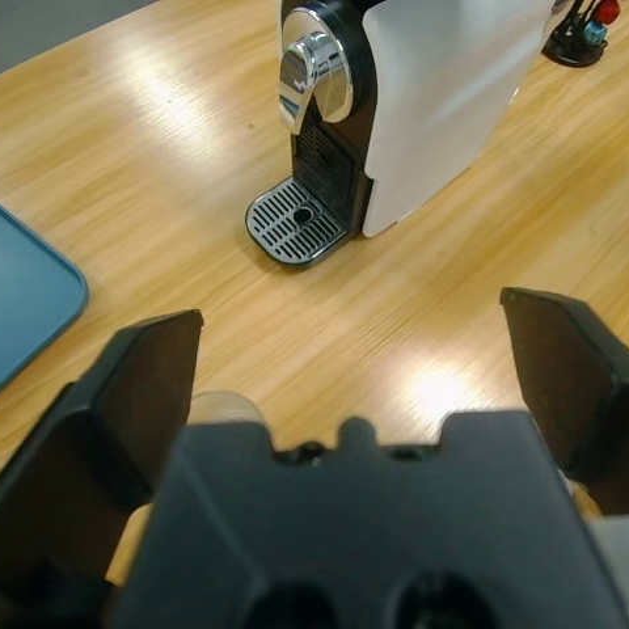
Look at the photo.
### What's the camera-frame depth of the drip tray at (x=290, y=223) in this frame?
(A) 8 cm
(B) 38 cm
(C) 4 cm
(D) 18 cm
(B) 38 cm

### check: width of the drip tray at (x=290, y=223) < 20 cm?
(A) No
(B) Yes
(B) Yes

